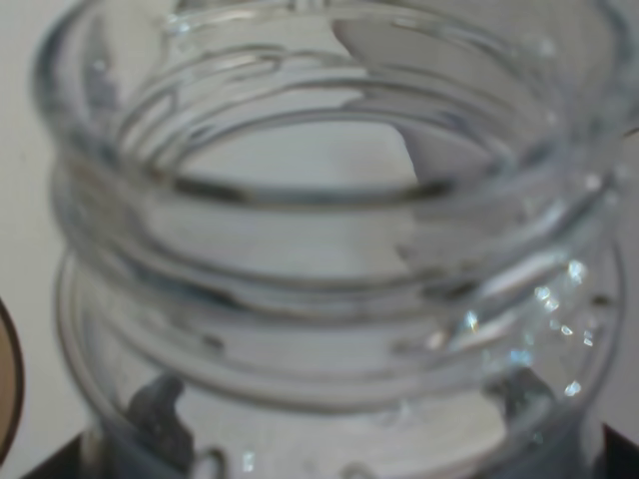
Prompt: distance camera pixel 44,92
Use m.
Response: 0.269m

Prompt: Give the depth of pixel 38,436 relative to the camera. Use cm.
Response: 22.8cm

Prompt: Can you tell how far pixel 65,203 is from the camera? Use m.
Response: 0.258m

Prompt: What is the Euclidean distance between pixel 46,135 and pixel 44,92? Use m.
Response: 0.019m

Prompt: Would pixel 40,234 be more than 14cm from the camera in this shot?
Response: yep

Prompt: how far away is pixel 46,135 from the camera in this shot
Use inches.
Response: 10.5in

